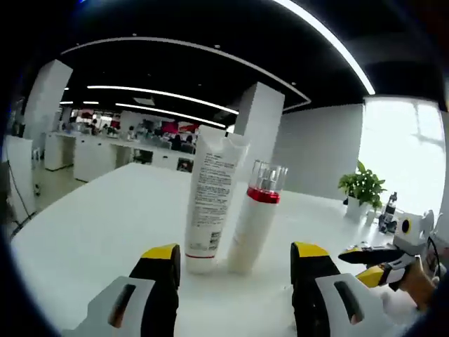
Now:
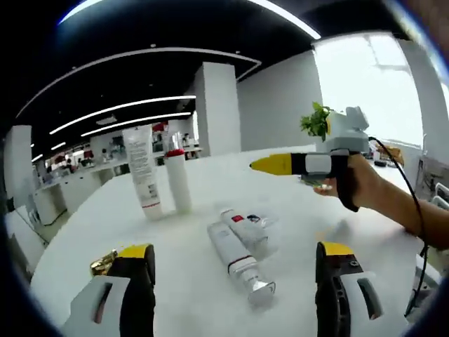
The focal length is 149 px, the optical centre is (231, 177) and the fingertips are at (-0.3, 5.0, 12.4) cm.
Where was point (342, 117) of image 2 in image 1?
[422, 222]
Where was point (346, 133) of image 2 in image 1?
[420, 238]
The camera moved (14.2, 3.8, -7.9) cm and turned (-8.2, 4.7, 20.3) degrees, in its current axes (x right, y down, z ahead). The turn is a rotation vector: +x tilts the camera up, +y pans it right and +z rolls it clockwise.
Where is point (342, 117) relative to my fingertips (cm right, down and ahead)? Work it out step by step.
Same point in image 1: (422, 222)
Lens distortion: too large to triangulate
Depth by eye ~ 16.5 cm
Right of the camera ~ 16.7 cm
Down from the camera ~ -9.0 cm
From the fingertips = (right, down, depth) - fingertips = (16.7, -9.0, 16.5) - (-0.3, 5.0, 12.4) = (17.0, -14.0, 4.1) cm
Would the fingertips close on that exact spot? no
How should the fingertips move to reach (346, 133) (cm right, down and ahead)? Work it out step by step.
Same point in image 1: (420, 238)
Lens distortion: too large to triangulate
Depth by eye ~ 15.7 cm
Right of the camera ~ 16.2 cm
Down from the camera ~ -6.2 cm
From the fingertips = (right, down, depth) - fingertips = (16.2, -6.2, 15.7) - (-0.3, 5.0, 12.4) = (16.5, -11.2, 3.3) cm
Would the fingertips close on that exact spot? no
